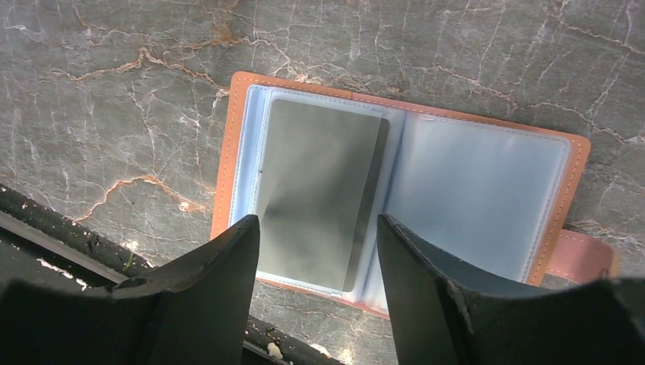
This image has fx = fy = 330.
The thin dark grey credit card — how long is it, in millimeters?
89 mm

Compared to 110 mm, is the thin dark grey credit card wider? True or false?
false

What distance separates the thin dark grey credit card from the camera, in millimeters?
153 mm

